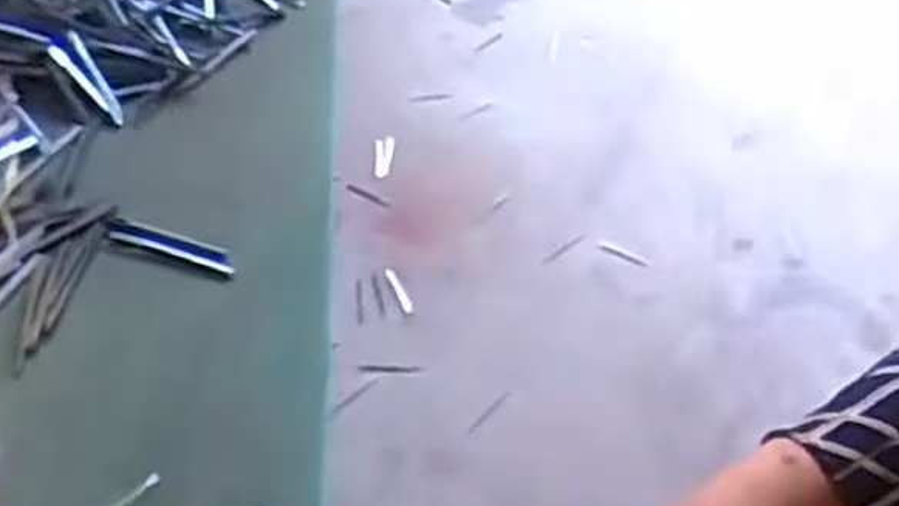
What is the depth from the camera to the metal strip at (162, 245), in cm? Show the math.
Opposite edges: (107, 228), (233, 266)
Physical size parallel to the image plane ≈ 6.6 cm
Size in the image = √((233 − 107)² + (266 − 228)²) = 132 px
Focal length ≈ 1110 px
Depth = focal length × physical size ÷ size in the image = 1110 × 6.6 ÷ 132 = 55.5 cm
